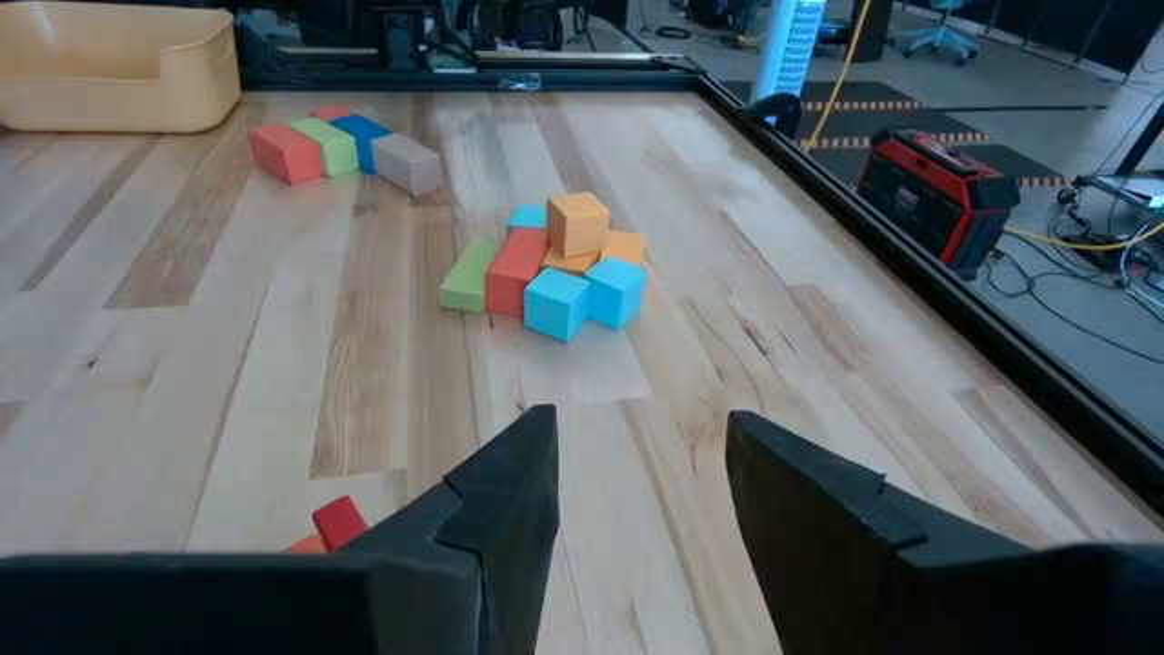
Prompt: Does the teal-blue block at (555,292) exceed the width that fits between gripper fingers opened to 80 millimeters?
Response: No

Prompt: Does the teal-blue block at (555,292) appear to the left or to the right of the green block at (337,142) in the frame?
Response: right

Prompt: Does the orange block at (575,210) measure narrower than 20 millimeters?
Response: No

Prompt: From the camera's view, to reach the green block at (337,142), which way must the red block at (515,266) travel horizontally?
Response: left

